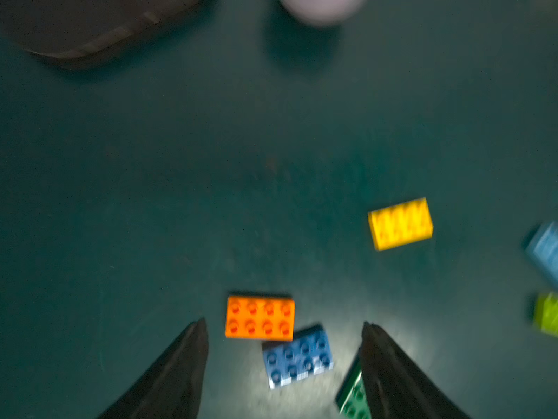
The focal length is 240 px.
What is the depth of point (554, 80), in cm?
32.3
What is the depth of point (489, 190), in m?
0.287
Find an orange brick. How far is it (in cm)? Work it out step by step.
Location: (261, 318)
Endpoints: (226, 316), (293, 319)
Span in the image = sqrt((293 - 226)^2 + (319 - 316)^2) = 67 px
Physical span ≈ 6.5 cm
Depth = focal length * physical span / span in the image = 240 * 6.5 / 67 = 23.3 cm
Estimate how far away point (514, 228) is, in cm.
28.4
